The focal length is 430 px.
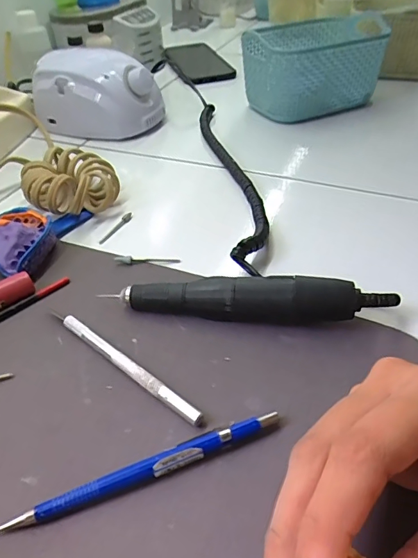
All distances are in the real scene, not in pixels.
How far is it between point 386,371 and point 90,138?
459mm

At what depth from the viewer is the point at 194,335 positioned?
0.276m

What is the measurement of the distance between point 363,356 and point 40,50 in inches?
24.05

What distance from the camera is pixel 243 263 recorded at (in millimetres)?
314

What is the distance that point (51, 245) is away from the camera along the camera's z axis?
338 millimetres

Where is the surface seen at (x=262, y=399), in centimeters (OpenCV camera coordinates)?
(3.0, 6.6, 23.9)

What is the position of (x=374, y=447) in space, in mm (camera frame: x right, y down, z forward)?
(48, 49, 125)

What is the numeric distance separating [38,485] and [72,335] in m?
0.094

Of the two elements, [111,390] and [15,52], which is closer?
[111,390]

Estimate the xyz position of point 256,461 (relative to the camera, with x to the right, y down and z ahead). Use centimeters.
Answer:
(2.3, 9.0, 21.4)

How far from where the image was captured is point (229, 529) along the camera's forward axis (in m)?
0.193

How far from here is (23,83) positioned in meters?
0.593

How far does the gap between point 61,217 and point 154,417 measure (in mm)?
215

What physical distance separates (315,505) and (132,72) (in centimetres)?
48.5

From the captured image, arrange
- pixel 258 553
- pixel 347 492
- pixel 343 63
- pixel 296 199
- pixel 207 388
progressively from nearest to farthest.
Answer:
pixel 347 492, pixel 258 553, pixel 207 388, pixel 296 199, pixel 343 63

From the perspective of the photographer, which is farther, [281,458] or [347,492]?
[281,458]

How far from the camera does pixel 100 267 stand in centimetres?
32.9

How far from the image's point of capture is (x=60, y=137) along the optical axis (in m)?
0.526

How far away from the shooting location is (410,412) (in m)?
0.135

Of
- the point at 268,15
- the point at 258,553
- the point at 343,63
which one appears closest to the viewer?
the point at 258,553

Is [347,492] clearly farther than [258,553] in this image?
No

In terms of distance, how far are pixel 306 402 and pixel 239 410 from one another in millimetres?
37

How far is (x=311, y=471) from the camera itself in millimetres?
135
